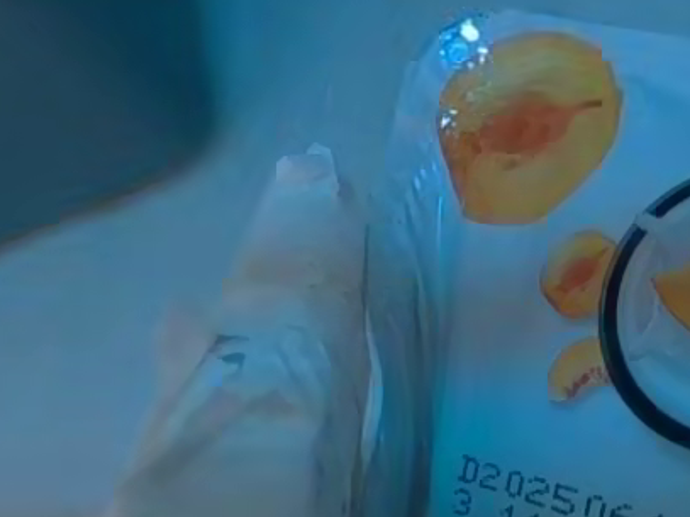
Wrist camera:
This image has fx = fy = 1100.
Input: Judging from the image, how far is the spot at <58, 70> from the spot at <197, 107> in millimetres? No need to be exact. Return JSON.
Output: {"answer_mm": 33}
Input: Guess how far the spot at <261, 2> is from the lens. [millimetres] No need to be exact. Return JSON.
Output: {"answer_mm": 238}
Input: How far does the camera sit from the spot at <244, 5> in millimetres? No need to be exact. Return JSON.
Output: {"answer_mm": 240}
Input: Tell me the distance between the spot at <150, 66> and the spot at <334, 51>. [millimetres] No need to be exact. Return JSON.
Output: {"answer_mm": 39}
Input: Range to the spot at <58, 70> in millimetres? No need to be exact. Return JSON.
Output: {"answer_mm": 199}
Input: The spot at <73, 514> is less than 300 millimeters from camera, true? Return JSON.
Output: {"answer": true}
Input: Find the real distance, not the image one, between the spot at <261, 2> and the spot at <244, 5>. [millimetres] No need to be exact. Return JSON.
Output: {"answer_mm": 4}
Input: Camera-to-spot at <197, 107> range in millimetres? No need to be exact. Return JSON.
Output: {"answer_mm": 225}
